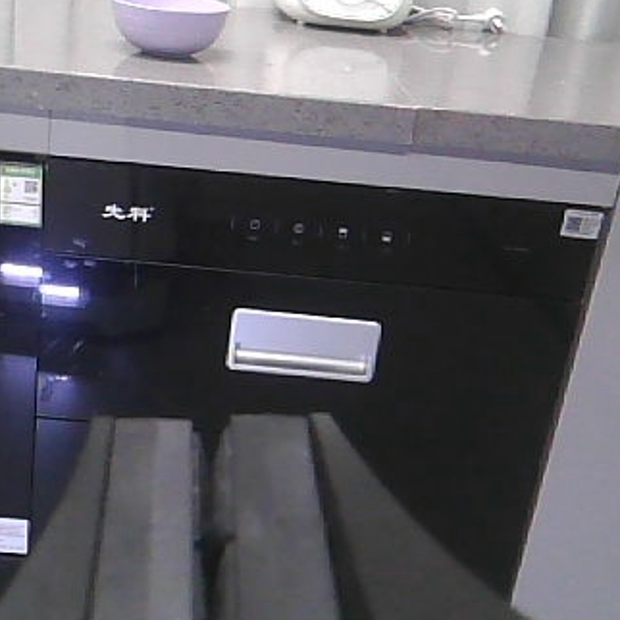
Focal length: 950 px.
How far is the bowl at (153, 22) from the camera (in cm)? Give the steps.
Actual size ≈ 11.4 cm
Edge pixels: (116, 20), (220, 28)
Apparent size = √((220 − 116)² + (28 − 20)²) = 104 px
Distance = focal length × actual size / apparent size = 950 × 11.4 / 104 = 104.1 cm
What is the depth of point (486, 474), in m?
1.11
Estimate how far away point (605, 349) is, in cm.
105.4
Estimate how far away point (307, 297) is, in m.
1.04
